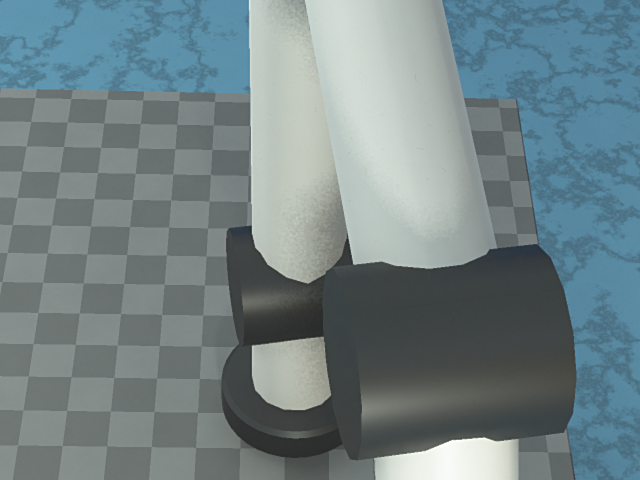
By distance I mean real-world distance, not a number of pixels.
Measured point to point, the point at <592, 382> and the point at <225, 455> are 1.1 metres apart.
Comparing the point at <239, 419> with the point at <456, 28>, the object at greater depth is the point at <456, 28>.
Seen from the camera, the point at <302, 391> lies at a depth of 1.3 metres.
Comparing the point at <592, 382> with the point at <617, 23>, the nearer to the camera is the point at <592, 382>.
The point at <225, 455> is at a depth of 1.3 metres.
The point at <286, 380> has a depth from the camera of 1.3 metres.
